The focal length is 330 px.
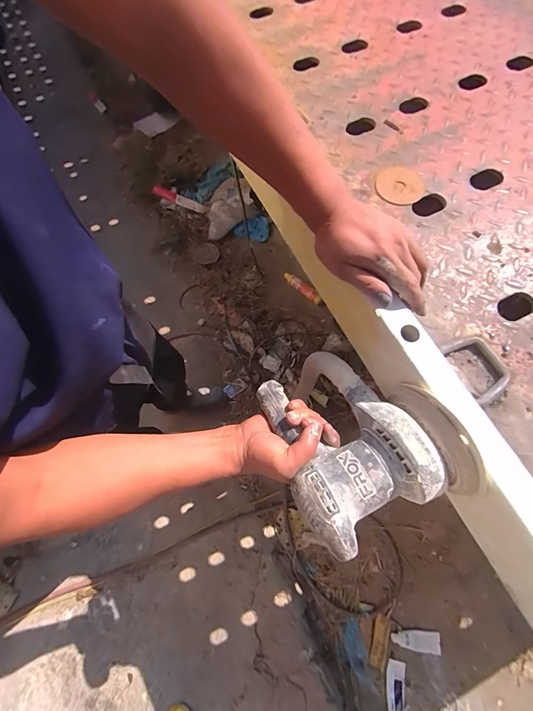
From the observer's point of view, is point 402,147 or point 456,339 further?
point 402,147

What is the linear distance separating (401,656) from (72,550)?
1.151 m

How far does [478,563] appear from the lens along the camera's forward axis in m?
1.113

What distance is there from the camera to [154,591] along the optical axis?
1.075 metres

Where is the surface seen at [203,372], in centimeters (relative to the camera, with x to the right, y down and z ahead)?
(-28.1, 7.7, 145.0)

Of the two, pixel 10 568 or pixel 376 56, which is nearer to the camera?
pixel 376 56

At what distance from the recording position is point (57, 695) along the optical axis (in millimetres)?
961

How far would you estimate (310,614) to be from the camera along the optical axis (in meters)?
1.050

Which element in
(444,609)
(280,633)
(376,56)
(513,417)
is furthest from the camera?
(444,609)

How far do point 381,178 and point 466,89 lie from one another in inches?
10.82

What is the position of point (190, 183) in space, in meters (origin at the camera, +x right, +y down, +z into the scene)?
(-0.460, -1.038, 1.971)

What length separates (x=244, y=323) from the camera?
1.565 meters

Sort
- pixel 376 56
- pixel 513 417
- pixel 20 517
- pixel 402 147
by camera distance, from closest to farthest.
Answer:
1. pixel 20 517
2. pixel 513 417
3. pixel 402 147
4. pixel 376 56

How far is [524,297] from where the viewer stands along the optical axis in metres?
0.449

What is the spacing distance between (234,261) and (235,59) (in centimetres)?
153.0

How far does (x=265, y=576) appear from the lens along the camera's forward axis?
1.083 metres

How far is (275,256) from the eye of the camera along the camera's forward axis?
1.820 metres

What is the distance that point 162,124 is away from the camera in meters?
2.202

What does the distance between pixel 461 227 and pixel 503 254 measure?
7.2cm

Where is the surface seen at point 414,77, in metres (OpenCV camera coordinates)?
(0.279, -0.522, 0.612)

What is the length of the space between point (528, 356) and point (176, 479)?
468mm

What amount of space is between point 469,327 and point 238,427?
1.110 feet

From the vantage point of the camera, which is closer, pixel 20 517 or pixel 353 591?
pixel 20 517
